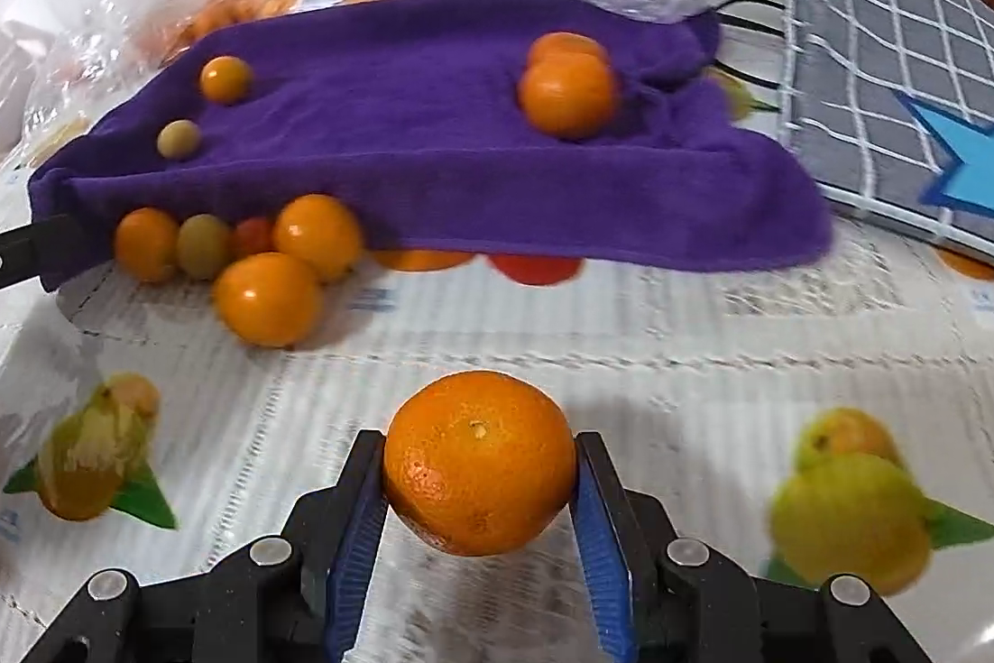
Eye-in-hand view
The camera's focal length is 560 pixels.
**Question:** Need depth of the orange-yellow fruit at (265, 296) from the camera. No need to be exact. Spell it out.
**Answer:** Seventeen centimetres.

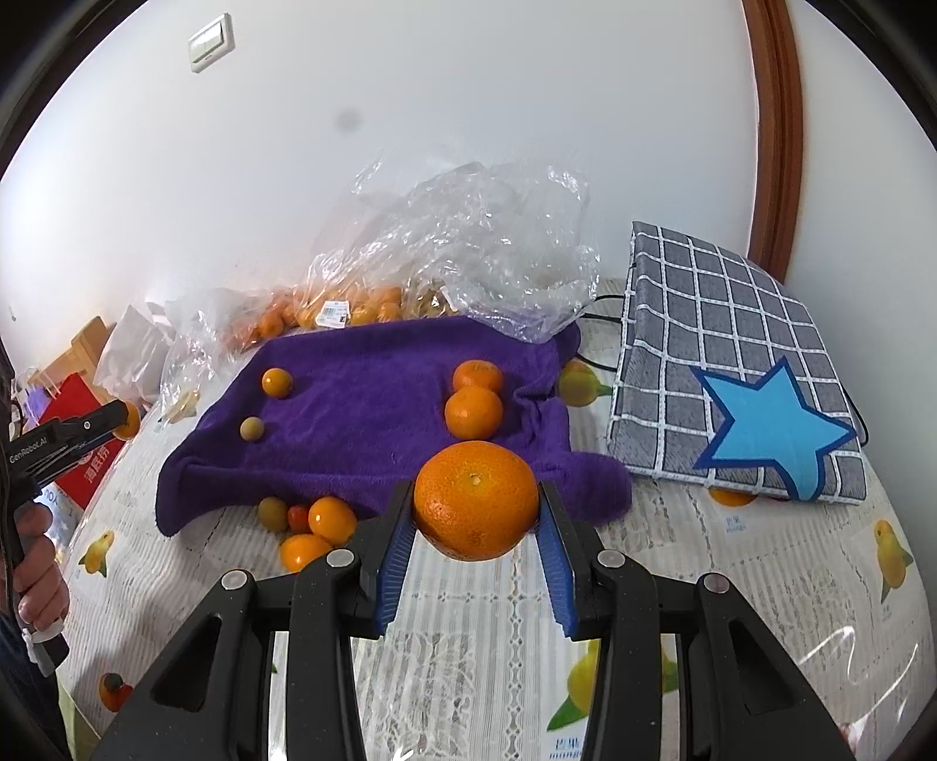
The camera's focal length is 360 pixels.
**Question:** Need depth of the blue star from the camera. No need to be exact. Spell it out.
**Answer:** Twenty-one centimetres.

